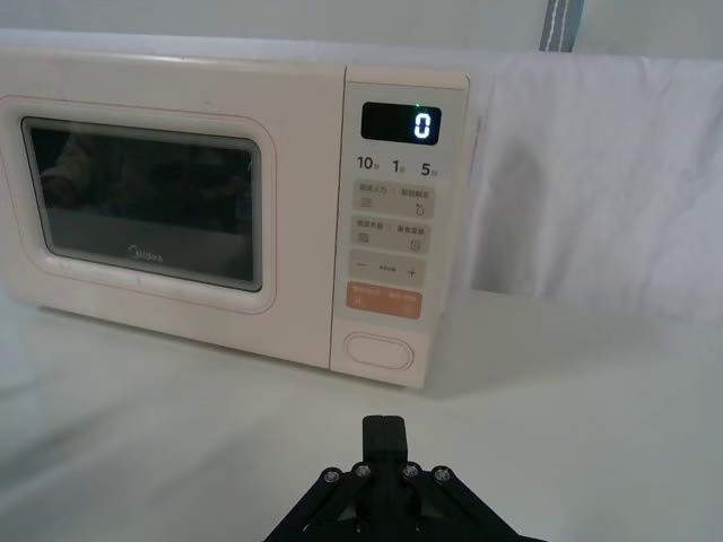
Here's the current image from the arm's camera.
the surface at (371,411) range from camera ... 356 mm
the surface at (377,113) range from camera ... 294 mm
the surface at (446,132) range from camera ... 288 mm
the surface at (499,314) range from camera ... 534 mm
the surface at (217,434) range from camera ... 321 mm
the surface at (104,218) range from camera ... 389 mm
